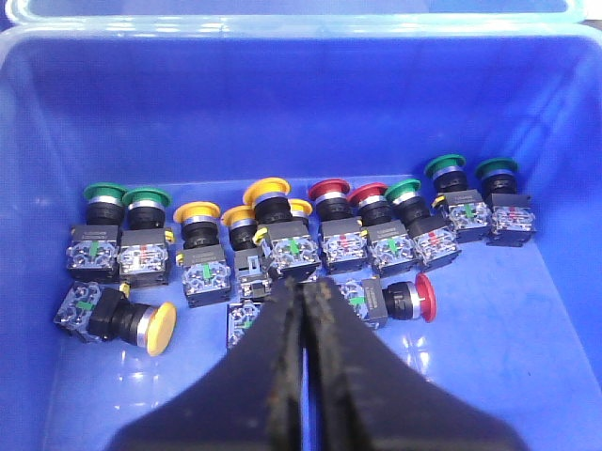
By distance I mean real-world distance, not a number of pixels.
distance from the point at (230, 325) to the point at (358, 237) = 12.4 cm
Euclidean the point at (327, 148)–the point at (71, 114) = 20.0 cm
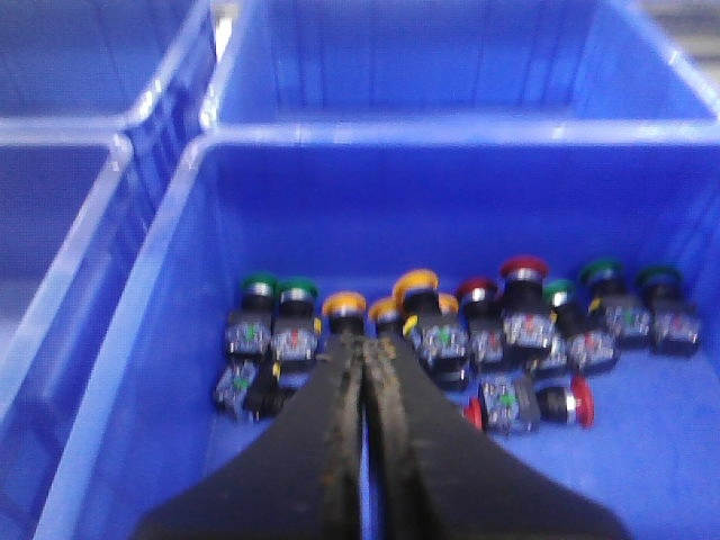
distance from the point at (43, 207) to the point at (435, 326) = 31.9 cm
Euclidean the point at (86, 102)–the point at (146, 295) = 49.1 cm
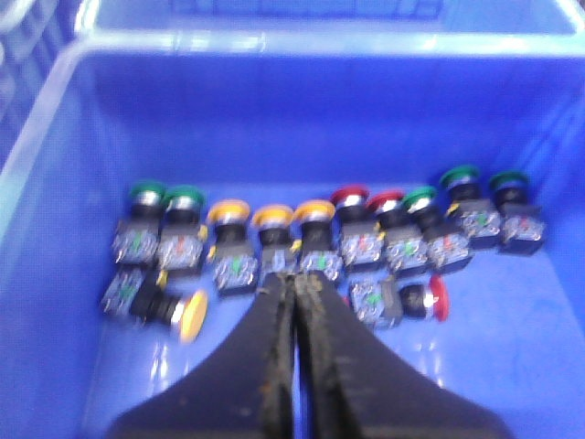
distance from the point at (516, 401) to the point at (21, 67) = 46.1 cm
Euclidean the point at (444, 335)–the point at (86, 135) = 32.0 cm
